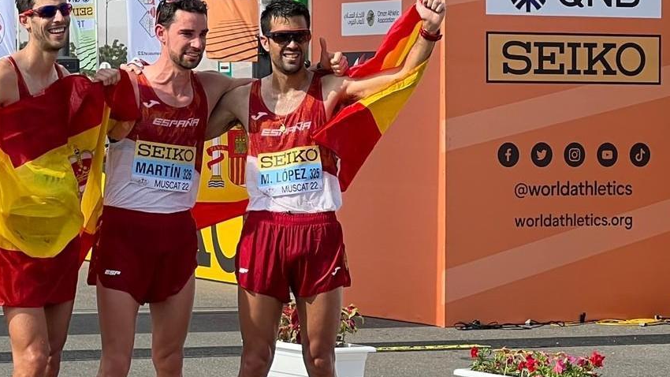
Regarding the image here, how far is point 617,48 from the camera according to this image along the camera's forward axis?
47.5ft

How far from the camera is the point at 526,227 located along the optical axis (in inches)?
560

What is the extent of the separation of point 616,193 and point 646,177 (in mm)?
341

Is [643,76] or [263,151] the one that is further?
[643,76]

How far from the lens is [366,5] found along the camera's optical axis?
14480 millimetres

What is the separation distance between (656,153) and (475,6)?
2186 millimetres

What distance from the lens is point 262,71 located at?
70.9 feet

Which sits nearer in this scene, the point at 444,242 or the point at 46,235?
the point at 46,235

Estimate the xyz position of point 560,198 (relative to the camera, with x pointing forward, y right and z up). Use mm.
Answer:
(14344, 1921, -85)

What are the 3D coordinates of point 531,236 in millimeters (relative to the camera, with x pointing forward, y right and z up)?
(14223, 1666, -404)

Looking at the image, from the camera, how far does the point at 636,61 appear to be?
14.6 m

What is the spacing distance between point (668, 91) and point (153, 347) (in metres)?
8.67

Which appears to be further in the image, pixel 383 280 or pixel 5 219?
pixel 383 280

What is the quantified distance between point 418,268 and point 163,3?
7.37m

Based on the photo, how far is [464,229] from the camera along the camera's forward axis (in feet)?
45.7

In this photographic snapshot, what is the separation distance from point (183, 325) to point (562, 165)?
7.78 m

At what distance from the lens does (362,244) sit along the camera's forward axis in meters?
14.6

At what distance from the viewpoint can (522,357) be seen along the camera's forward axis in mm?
9186

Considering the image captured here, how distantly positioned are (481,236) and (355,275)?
131 centimetres

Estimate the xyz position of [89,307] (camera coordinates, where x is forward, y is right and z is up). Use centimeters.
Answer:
(1518, -224, -109)

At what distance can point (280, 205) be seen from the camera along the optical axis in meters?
7.14
